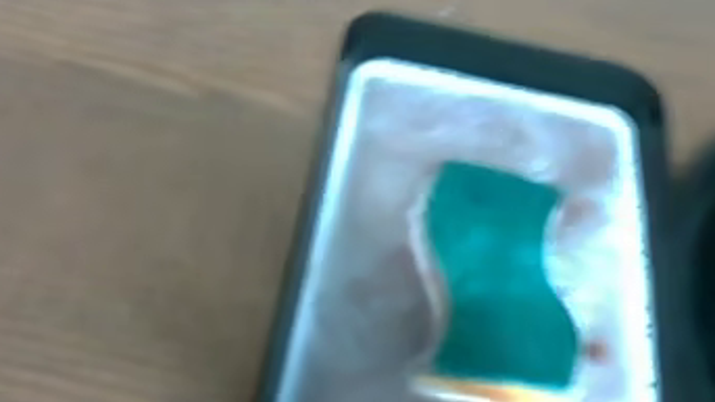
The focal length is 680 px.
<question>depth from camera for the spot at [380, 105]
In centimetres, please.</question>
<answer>Approximately 38.6 centimetres.</answer>
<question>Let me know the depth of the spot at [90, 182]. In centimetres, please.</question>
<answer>It's about 35.1 centimetres away.</answer>
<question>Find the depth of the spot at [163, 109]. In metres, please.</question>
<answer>Approximately 0.381 metres.</answer>
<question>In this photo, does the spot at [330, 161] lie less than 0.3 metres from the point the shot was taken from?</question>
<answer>no</answer>
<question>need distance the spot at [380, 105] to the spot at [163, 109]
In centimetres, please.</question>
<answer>Approximately 11.5 centimetres.</answer>
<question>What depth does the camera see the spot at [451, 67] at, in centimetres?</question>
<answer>Approximately 39.8 centimetres.</answer>
